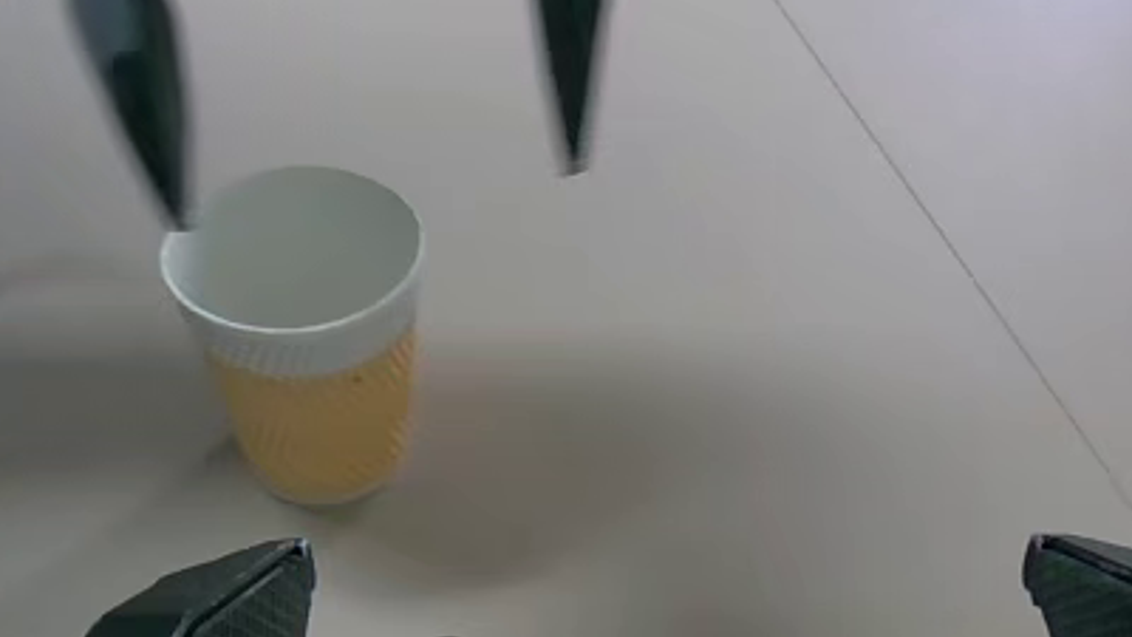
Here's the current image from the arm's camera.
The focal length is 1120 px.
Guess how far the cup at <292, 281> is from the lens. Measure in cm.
Approx. 34.2 cm
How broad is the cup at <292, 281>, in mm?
Approx. 62 mm
